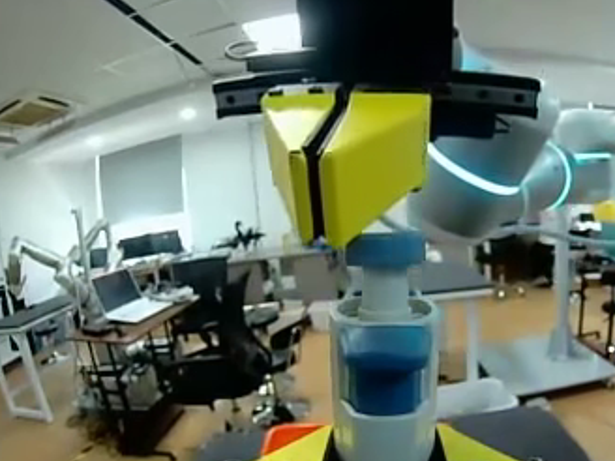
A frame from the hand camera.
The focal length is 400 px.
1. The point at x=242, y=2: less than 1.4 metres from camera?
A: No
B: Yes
A
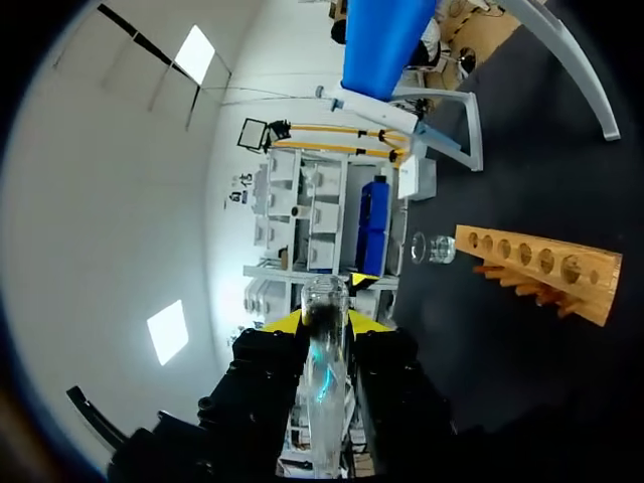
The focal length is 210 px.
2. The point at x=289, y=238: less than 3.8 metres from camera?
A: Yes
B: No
A
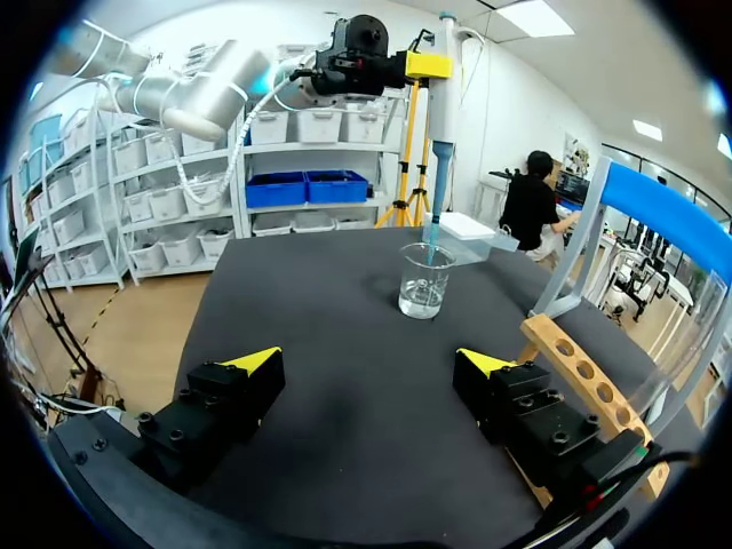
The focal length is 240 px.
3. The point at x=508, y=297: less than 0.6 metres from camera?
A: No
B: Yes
B
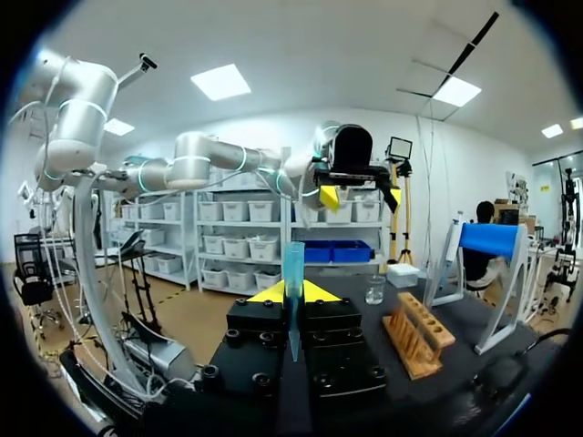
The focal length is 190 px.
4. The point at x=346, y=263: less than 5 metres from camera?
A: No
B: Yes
B
